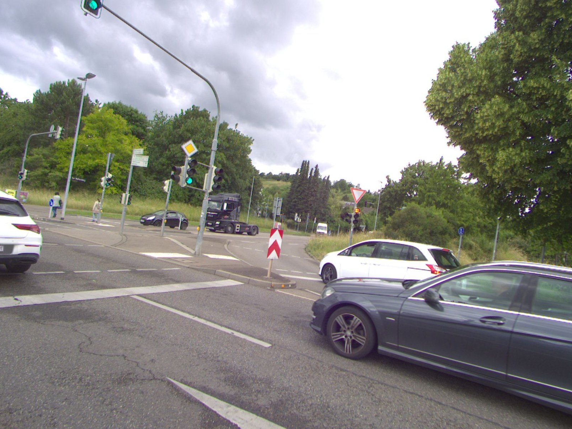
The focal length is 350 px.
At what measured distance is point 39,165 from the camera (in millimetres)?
44986

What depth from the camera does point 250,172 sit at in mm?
76327

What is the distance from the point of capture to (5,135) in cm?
5303

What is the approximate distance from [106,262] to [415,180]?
3948cm

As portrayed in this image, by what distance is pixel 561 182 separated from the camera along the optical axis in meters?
9.33

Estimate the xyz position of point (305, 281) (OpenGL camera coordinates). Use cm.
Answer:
(59, -196, -1062)

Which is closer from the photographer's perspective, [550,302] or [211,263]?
[550,302]

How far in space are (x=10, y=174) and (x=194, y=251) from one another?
55306mm

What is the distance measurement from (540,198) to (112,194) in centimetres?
4865

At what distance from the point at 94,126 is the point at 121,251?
4352cm

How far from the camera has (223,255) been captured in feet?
44.6

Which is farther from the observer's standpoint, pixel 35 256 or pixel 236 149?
pixel 236 149

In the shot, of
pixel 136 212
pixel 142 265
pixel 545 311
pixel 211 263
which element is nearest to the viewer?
pixel 545 311

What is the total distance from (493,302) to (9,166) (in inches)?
2640

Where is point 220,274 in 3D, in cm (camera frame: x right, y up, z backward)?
(-166, -149, -906)

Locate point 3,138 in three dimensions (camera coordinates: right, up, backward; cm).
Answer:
(-3955, 1026, -5110)

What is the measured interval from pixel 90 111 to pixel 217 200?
1202 inches

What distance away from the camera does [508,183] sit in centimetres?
1094

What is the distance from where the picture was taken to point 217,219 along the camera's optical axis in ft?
108

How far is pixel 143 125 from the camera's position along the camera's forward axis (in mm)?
65207

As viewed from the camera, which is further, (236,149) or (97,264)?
(236,149)

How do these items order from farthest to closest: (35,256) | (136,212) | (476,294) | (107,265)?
(136,212), (107,265), (35,256), (476,294)

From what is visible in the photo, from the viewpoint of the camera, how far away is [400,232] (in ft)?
85.4
